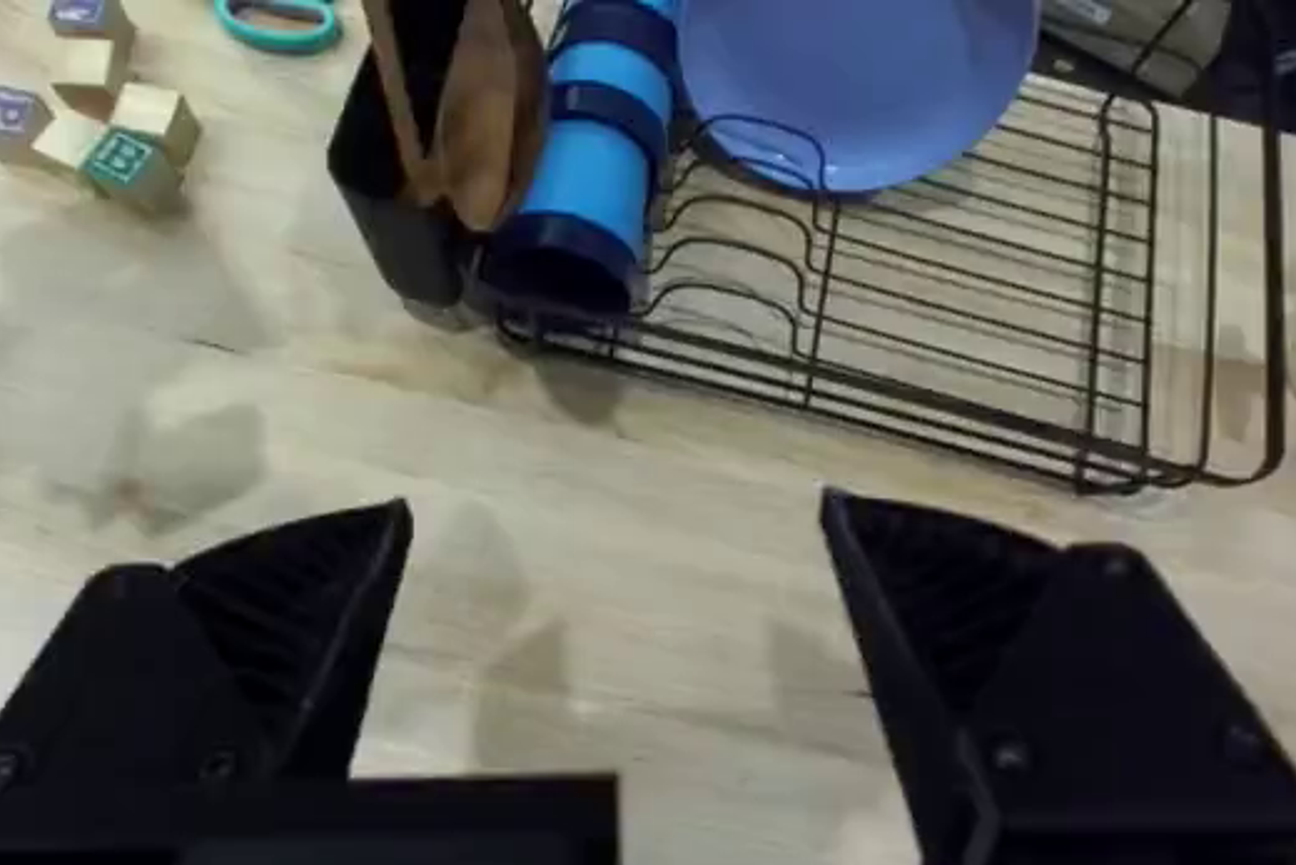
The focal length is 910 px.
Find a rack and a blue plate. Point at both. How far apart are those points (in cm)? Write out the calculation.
Rack: at (960, 312), depth ≈ 53.4 cm
Blue plate: at (883, 76), depth ≈ 48.9 cm
Difference in the image plane ≈ 13.5 cm
Depth difference = 53.4 - 48.9 = 4.5 cm
Distance = sqrt(difference in the image plane^2 + depth difference^2) = sqrt(13.5^2 + 4.5^2) = 14.2 cm
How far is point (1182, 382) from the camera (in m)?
0.534
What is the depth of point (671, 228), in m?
0.534
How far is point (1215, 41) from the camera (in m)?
1.600
